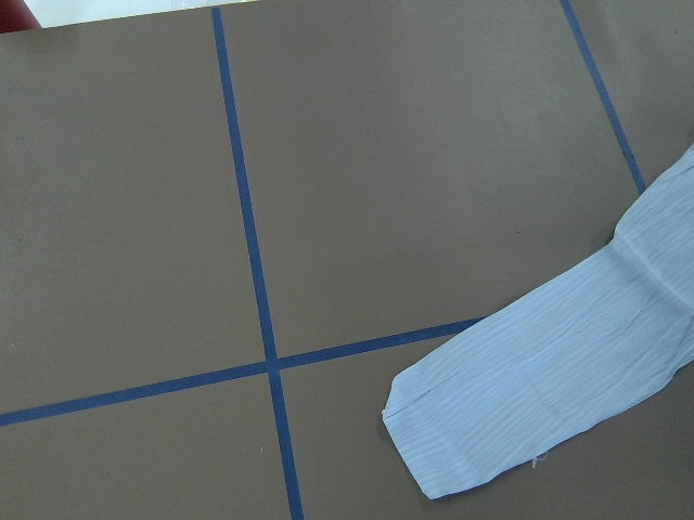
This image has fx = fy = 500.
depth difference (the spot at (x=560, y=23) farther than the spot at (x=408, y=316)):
11.0 centimetres
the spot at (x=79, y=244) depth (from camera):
47.4 centimetres
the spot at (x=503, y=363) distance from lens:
46.1 centimetres
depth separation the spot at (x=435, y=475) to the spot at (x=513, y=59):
13.4 centimetres
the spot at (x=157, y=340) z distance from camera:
45.2 centimetres
